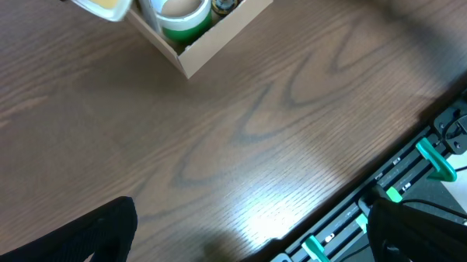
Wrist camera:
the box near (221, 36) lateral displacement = 4.1 centimeters left
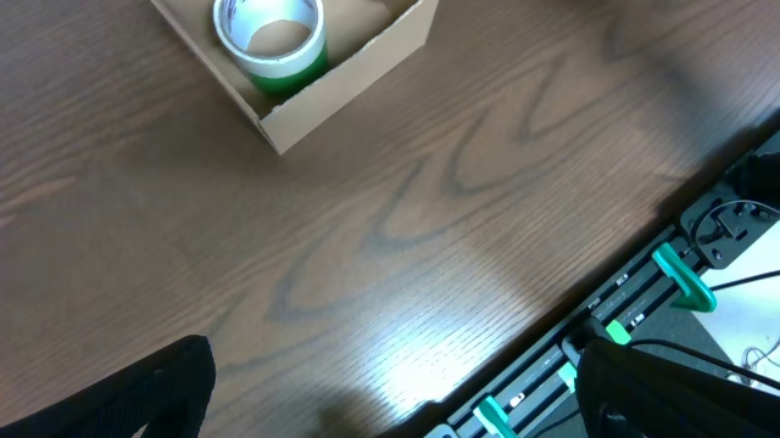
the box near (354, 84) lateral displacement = 3.6 centimeters left
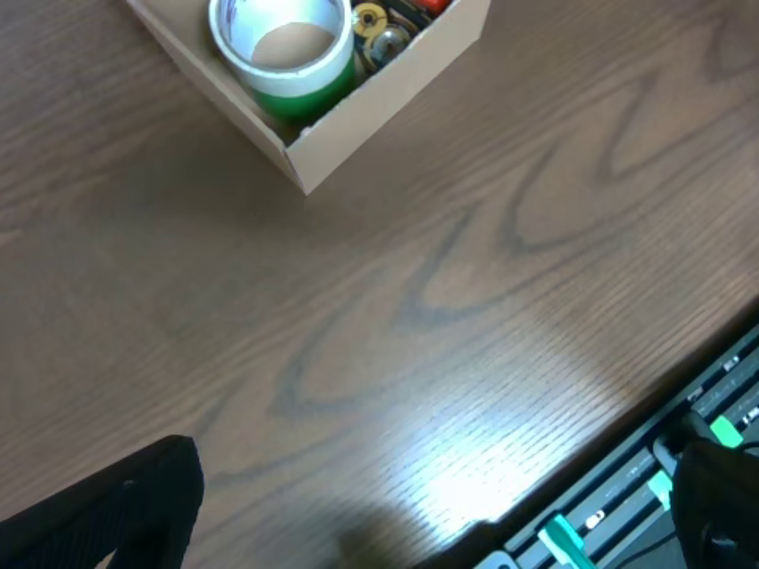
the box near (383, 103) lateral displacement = 3.5 centimeters left
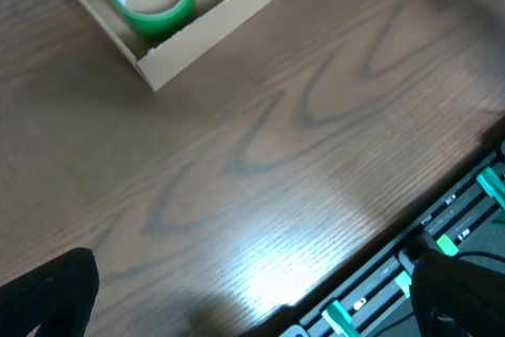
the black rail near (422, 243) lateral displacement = 18.3 centimeters right
